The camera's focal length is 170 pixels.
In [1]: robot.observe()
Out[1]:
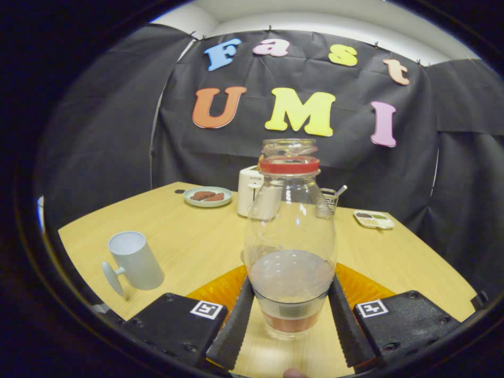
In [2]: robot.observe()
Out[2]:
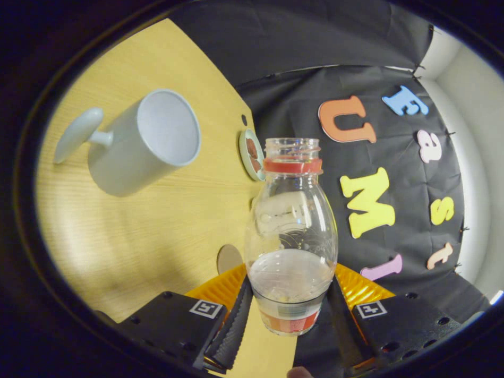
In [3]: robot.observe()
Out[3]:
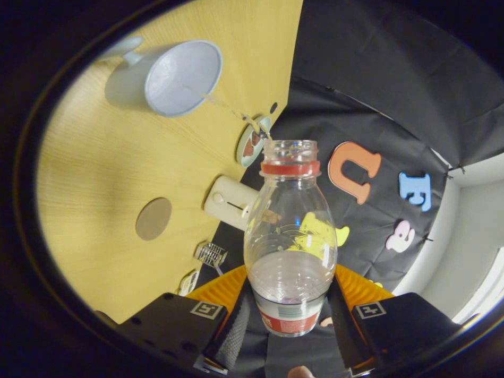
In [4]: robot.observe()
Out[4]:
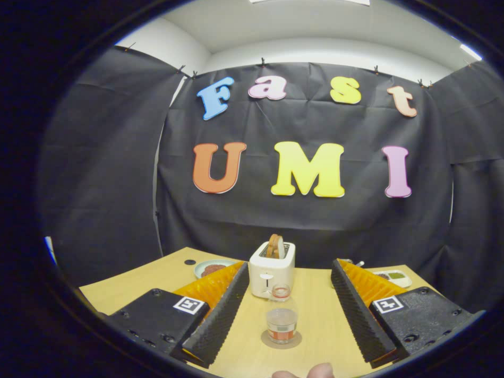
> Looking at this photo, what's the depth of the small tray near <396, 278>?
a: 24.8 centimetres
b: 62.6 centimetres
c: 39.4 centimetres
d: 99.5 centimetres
c: 39.4 centimetres
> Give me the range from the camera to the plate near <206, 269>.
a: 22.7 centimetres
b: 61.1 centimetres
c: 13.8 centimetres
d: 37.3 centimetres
b: 61.1 centimetres
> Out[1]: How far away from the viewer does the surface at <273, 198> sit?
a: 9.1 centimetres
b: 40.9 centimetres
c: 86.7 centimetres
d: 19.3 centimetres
a: 9.1 centimetres
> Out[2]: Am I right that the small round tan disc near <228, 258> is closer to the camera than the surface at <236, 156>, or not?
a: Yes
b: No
a: Yes
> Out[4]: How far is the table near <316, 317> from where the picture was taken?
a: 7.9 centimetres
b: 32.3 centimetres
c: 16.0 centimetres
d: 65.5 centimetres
b: 32.3 centimetres
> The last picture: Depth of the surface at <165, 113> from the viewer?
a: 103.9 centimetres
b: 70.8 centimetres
a: 103.9 centimetres
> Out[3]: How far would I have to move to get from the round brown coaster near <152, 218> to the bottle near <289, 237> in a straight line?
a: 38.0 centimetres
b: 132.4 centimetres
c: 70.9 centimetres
a: 38.0 centimetres
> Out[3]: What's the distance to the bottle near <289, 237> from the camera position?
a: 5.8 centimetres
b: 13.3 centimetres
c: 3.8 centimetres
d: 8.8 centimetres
d: 8.8 centimetres
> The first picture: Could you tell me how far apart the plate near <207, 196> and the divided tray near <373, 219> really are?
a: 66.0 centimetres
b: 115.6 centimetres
a: 66.0 centimetres
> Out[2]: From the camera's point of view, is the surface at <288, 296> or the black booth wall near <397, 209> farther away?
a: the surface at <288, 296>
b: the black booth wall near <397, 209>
b: the black booth wall near <397, 209>
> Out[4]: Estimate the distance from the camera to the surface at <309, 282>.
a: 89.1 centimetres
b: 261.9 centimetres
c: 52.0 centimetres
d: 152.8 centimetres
c: 52.0 centimetres
